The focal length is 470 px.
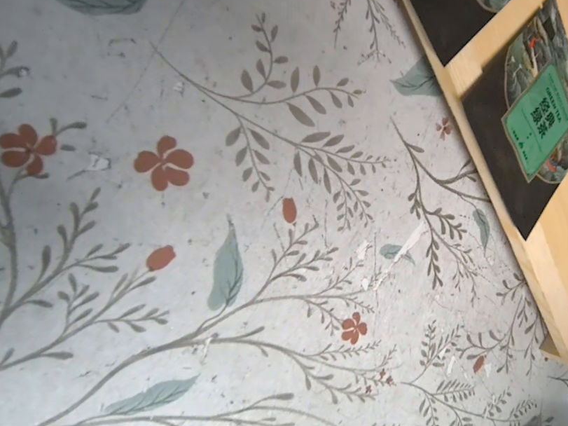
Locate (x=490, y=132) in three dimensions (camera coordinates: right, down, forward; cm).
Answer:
(9.6, -3.5, 20.4)

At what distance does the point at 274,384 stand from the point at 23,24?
0.460ft

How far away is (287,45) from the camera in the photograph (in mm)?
183

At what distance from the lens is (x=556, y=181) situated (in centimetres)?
23.2

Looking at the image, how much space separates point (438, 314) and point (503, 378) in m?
0.083

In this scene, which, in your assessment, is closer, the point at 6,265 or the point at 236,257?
the point at 6,265

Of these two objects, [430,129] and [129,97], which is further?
[430,129]

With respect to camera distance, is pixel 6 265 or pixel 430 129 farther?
pixel 430 129

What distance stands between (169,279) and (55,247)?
3.4cm

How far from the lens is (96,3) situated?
15.4 centimetres

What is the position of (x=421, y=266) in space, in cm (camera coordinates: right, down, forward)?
(7.1, 2.6, 23.0)

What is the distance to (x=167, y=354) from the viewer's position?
177 millimetres

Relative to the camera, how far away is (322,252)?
0.661 feet

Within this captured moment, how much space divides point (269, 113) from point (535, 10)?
0.482ft

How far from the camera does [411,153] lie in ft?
0.716

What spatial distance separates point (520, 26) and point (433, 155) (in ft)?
0.239

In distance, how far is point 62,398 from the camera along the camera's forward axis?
0.163 meters

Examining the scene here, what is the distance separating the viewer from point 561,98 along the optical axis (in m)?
0.223

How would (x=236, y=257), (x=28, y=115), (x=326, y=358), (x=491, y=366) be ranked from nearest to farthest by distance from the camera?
(x=28, y=115) → (x=236, y=257) → (x=326, y=358) → (x=491, y=366)

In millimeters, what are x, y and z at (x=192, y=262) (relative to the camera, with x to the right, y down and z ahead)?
(-30, 16, 177)

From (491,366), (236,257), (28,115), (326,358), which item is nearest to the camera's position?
(28,115)

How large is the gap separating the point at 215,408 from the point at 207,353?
0.021 m

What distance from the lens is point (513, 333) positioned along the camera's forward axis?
10.91 inches
